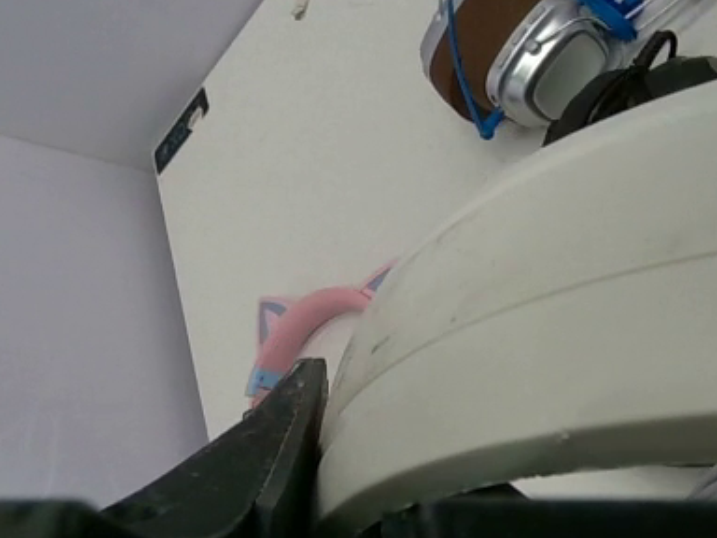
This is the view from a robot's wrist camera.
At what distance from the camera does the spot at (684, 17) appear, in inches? Roughly 15.0in.
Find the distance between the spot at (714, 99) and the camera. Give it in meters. Maybe 0.068m.
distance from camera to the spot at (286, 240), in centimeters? Depth: 61.0cm.
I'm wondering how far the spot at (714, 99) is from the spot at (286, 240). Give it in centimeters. Somewhere around 55.0cm.
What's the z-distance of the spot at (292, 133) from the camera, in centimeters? Approximately 62.8cm.
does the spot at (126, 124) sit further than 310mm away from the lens Yes
